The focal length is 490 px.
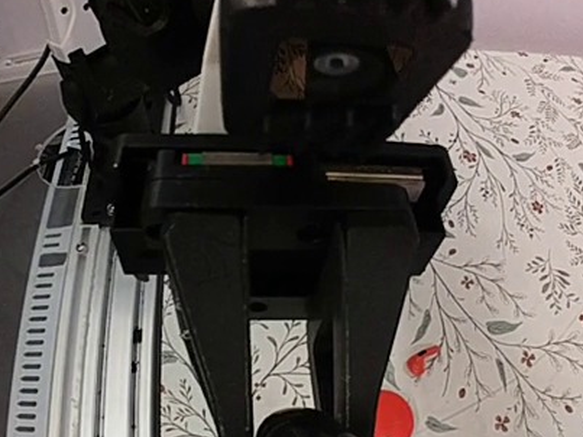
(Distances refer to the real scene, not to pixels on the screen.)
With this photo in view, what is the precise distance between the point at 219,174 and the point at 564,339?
383 mm

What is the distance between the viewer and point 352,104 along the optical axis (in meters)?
0.084

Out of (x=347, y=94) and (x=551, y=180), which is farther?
(x=551, y=180)

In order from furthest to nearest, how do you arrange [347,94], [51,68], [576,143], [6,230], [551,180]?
[51,68], [576,143], [551,180], [6,230], [347,94]

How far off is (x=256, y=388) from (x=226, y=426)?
0.899 ft

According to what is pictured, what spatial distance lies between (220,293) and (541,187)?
46.7cm

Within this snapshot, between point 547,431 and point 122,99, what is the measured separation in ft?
1.478

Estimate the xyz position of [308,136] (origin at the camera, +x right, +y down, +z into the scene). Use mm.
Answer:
(3, -15, 92)

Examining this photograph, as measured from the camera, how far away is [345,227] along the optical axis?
120mm

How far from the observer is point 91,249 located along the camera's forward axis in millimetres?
433

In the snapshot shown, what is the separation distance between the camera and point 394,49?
0.066 meters

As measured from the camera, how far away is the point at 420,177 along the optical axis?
0.139 m

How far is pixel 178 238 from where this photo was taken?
11.4cm

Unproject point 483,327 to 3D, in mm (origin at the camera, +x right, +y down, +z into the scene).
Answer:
(164, 92, 391)

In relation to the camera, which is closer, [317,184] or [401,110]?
[401,110]

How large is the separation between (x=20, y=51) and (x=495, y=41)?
0.703 m

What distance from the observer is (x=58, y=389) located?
0.357m

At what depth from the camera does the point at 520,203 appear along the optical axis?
1.531 ft

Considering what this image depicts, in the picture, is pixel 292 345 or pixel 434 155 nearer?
pixel 434 155

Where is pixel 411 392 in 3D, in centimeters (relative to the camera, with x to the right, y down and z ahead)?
(9.4, 13.5, 36.0)

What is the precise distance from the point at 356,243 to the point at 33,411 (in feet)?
1.159

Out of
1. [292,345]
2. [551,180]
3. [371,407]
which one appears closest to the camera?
[371,407]

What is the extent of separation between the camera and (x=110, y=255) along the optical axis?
1.416ft
